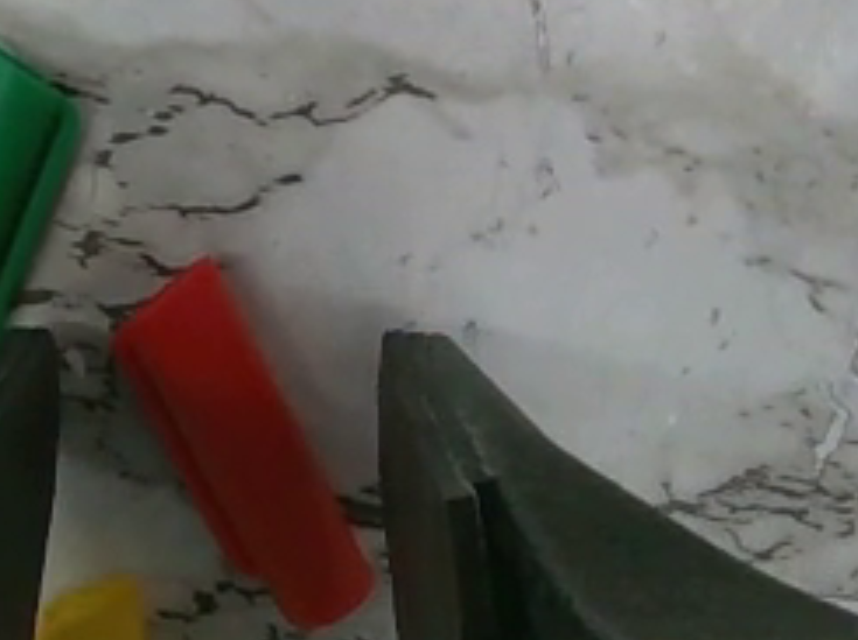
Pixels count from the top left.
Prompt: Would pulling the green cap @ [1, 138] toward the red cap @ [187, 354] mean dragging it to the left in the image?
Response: No

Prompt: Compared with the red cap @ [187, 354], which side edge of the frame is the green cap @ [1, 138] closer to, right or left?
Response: Left

